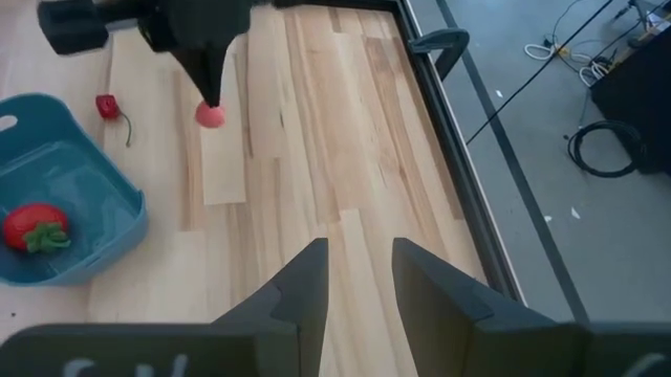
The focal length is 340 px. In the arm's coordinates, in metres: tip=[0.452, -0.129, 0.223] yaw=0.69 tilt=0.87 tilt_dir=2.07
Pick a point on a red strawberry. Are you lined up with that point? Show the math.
Red strawberry: at (37, 230)
Going straight down, the gripper lands at: (290, 328)
Offset right in the picture ≈ -0.208 m
Offset up in the picture ≈ 0.062 m
Picture right, in the arm's axes = (cos(yaw), sin(yaw)) = (cos(0.69), sin(0.69)) = (0.771, 0.637)
Picture up, in the arm's axes = (-sin(yaw), cos(yaw)) = (-0.637, 0.771)
Move = offset right · picture right + offset up · picture up = -0.208 · (0.771, 0.637) + 0.062 · (-0.637, 0.771) = (-0.200, -0.085) m
Target = tip + move = (0.452, -0.129) + (-0.200, -0.085) = (0.252, -0.214) m
Length of the move = √((-0.200)² + (-0.085)²) = 0.217 m
Lined up (within 0.02 m)? 0.217 ≥ 0.02, so no
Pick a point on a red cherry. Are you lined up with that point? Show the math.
Red cherry: at (108, 105)
Going straight down, the gripper lands at: (290, 328)
Offset right in the picture ≈ -0.202 m
Offset up in the picture ≈ 0.204 m
Picture right, in the arm's axes = (cos(yaw), sin(yaw)) = (cos(0.69), sin(0.69)) = (0.771, 0.637)
Picture up, in the arm's axes = (-sin(yaw), cos(yaw)) = (-0.637, 0.771)
Move = offset right · picture right + offset up · picture up = -0.202 · (0.771, 0.637) + 0.204 · (-0.637, 0.771) = (-0.286, 0.029) m
Target = tip + move = (0.452, -0.129) + (-0.286, 0.029) = (0.166, -0.100) m
Length of the move = √((-0.286)² + 0.029²) = 0.287 m
Lined up (within 0.02 m)? 0.287 ≥ 0.02, so no
